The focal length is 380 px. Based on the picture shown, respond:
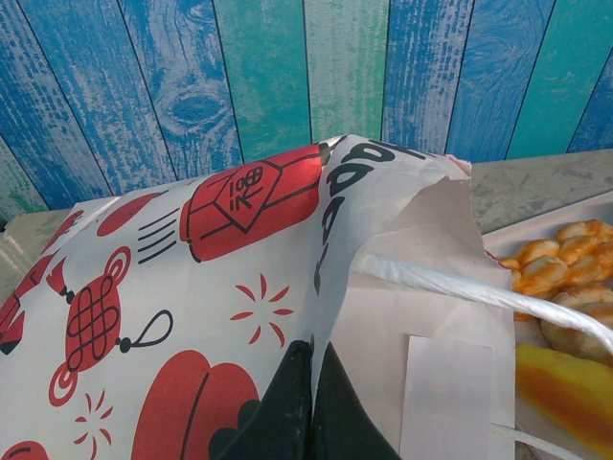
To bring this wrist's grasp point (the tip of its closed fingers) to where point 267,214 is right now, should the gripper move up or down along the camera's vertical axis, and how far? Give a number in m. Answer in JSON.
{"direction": "up", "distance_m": 0.039}

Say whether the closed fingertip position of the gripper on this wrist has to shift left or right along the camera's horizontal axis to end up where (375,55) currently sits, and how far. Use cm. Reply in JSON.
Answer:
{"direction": "right", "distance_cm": 7.9}

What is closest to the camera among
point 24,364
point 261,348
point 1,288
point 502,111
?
point 261,348

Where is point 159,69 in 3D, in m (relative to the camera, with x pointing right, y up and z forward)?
(-0.171, 0.185, 0.426)

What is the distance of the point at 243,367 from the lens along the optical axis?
12.2 cm

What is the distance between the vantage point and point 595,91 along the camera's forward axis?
493 millimetres

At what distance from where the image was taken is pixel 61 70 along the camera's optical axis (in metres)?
0.414

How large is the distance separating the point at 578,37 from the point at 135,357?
1.879 feet

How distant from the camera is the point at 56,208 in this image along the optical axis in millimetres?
530

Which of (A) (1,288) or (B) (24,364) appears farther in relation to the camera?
(A) (1,288)

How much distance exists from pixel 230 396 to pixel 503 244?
377mm

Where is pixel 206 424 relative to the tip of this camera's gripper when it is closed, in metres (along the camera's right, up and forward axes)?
(-0.033, -0.029, 0.023)

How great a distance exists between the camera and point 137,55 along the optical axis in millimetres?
413

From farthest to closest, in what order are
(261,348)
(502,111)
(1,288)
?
(502,111), (1,288), (261,348)

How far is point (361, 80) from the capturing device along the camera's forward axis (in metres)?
0.458

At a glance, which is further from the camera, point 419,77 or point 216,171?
point 216,171

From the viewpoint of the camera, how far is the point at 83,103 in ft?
1.448

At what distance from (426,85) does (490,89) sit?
8.8 cm

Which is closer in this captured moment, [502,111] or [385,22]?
[385,22]

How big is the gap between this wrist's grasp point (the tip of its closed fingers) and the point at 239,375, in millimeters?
37

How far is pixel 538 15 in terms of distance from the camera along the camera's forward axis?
427 mm

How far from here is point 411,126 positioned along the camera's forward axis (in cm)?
50.3

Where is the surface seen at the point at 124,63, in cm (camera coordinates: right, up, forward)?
(-20.8, 18.8, 41.7)

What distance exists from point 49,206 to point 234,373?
53.7 cm

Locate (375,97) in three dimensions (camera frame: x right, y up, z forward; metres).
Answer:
(0.086, 0.169, 0.473)

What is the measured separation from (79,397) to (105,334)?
0.025 metres

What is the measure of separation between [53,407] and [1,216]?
51.3 centimetres
